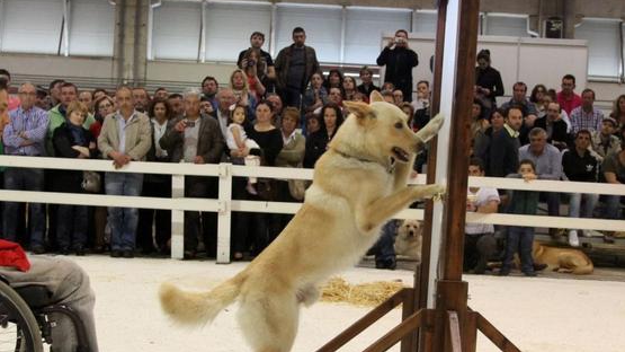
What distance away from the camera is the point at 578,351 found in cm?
543

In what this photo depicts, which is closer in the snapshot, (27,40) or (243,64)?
(243,64)

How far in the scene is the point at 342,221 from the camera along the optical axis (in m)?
3.85

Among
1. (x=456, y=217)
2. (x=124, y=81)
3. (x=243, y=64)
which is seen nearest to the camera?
(x=456, y=217)

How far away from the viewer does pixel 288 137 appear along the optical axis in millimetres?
9070

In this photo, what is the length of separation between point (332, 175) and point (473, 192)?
5355 millimetres

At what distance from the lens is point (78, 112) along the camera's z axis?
8929mm

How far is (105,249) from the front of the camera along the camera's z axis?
8.94 m

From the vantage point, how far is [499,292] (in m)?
7.59

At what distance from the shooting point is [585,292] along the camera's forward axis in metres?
7.91

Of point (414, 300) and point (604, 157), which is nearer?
point (414, 300)

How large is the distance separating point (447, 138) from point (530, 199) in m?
5.76

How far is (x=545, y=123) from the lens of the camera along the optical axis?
10836 mm

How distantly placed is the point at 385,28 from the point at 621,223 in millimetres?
10853

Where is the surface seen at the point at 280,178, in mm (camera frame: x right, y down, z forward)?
(-336, 29, 8581)

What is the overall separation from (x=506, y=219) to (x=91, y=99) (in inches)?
205

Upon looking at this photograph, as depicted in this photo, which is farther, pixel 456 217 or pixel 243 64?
pixel 243 64

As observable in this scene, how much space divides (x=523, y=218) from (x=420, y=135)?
4.98 metres

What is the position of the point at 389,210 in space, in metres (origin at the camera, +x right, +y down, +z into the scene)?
(0.35, 0.16, 3.77)

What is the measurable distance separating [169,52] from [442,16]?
1523 centimetres

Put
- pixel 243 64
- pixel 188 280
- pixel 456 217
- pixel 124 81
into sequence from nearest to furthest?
pixel 456 217
pixel 188 280
pixel 243 64
pixel 124 81

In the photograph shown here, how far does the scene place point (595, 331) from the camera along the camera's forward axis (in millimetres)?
6122

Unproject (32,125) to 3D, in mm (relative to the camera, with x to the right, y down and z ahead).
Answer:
(-3078, -548, 8695)
